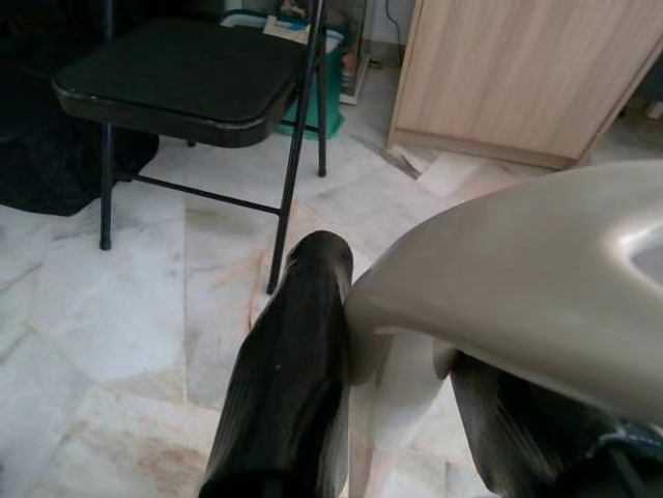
[request] What is the depth value of pixel column 309, row 200? Tell me briefly.
[reply] I'd estimate 107.8 centimeters.
[request] Estimate depth: pixel column 261, row 247. Tell me briefly.
[reply] Depth: 97.3 centimeters.
[request] How far does the camera sit from pixel column 71, row 304? Tell me briefly.
[reply] Pixel column 71, row 304 sits about 84.5 centimeters away.
[request] I'd like the distance from the camera to pixel column 485, row 257. Tell me briefly.
[reply] Somewhere near 6.7 centimeters.
[request] Depth to pixel column 11, row 237, please. Tell me briefly.
[reply] Depth: 93.6 centimeters.
[request] Depth to pixel column 20, row 368, please. Tell me briefly.
[reply] It's about 75.8 centimeters away.
